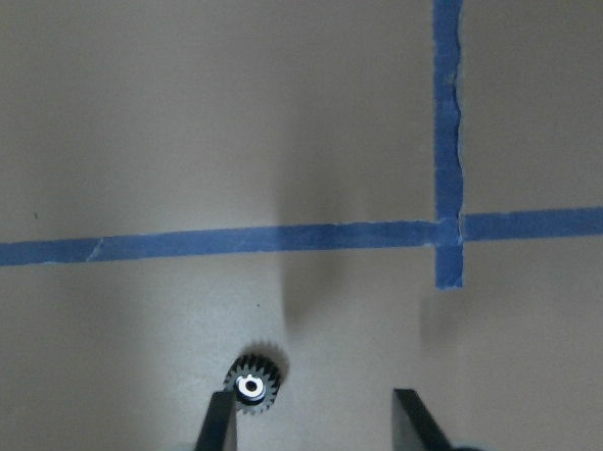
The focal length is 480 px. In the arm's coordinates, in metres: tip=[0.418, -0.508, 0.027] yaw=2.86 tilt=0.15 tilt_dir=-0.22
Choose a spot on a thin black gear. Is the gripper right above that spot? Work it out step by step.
Thin black gear: at (259, 366)
Where the gripper would land: (319, 377)
Gap right in the image ≈ -0.024 m
Gap up in the image ≈ 0.005 m
Image right, in the arm's axes = (cos(yaw), sin(yaw)) = (cos(2.86), sin(2.86)) = (-0.961, 0.278)
Image up, in the arm's axes = (-sin(yaw), cos(yaw)) = (-0.278, -0.961)
Move = gap right × image right + gap up × image up = -0.024 × (-0.961, 0.278) + 0.005 × (-0.278, -0.961) = (0.022, -0.011) m
New position = tip + move = (0.418, -0.508) + (0.022, -0.011) = (0.440, -0.519) m
Length of the move = √(0.022² + (-0.011)²) = 0.025 m
Lined up (within 0.02 m)? 0.025 ≥ 0.02, so no
